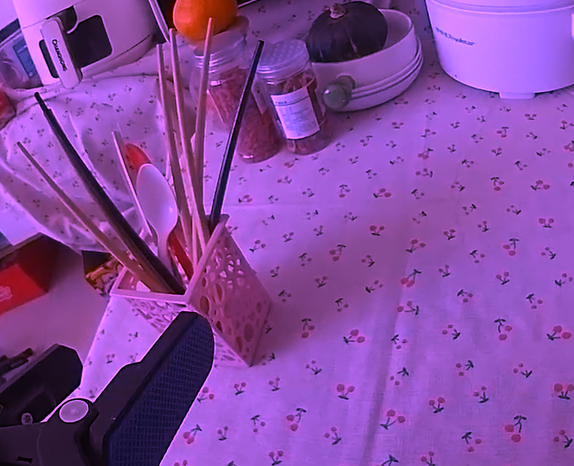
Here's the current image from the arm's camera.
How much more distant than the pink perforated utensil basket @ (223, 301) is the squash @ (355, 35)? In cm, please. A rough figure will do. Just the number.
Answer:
16
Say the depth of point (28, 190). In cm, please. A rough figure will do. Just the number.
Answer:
73
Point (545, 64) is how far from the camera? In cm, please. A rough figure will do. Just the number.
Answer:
39
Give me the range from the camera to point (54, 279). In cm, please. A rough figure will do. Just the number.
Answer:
106
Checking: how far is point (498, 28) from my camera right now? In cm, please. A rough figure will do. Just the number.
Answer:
38
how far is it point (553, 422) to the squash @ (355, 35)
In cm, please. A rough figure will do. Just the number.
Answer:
44
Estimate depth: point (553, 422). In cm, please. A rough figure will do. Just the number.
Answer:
23
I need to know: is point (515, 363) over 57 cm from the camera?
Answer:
No.
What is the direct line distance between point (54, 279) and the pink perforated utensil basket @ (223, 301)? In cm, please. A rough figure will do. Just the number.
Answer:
94
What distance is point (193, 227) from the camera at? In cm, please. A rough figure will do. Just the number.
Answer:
32
